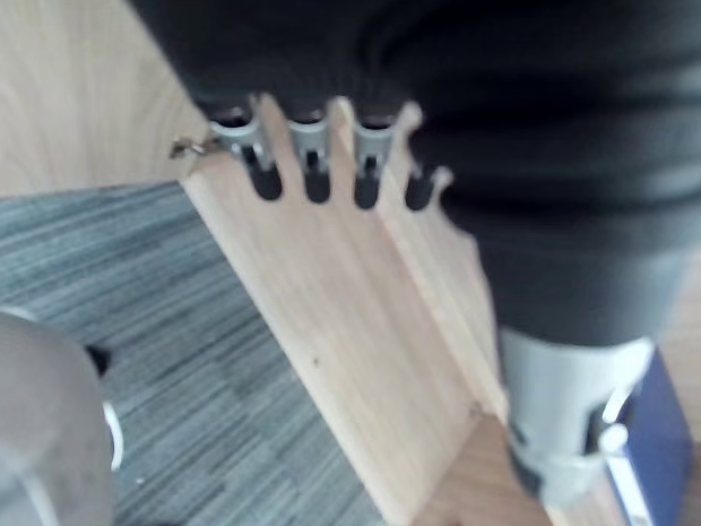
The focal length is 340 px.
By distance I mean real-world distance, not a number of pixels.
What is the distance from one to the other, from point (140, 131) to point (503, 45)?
0.490m

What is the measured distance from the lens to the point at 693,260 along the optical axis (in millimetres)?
460

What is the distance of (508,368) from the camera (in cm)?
6.5

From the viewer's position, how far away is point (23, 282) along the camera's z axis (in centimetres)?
51.7

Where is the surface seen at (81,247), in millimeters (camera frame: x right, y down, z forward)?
(-426, -25, 563)

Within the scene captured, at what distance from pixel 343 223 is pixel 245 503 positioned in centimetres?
57.3

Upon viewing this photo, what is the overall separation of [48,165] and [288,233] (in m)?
0.363

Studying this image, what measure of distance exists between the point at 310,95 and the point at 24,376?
0.671ft

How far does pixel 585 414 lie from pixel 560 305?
24 mm

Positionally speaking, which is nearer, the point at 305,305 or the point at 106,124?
the point at 106,124

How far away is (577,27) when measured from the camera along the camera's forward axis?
0.107ft

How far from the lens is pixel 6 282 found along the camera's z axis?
1.661 ft

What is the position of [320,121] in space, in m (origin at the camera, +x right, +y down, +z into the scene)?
(-0.010, -0.048, 0.117)

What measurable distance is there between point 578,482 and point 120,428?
0.664 metres

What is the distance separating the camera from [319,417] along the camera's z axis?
0.732m

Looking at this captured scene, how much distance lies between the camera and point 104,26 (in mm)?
261

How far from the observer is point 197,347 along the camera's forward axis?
24.70 inches

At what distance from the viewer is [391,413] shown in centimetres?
75.1

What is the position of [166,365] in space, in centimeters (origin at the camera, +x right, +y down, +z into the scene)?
(-31.3, 17.6, 59.6)

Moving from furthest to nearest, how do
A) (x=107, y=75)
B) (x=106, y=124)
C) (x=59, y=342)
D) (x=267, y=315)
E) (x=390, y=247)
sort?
(x=390, y=247)
(x=267, y=315)
(x=106, y=124)
(x=107, y=75)
(x=59, y=342)

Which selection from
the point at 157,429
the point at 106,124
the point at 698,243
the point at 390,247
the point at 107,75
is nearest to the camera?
the point at 698,243

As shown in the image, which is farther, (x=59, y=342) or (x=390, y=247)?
(x=390, y=247)

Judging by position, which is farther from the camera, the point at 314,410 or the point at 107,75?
the point at 314,410
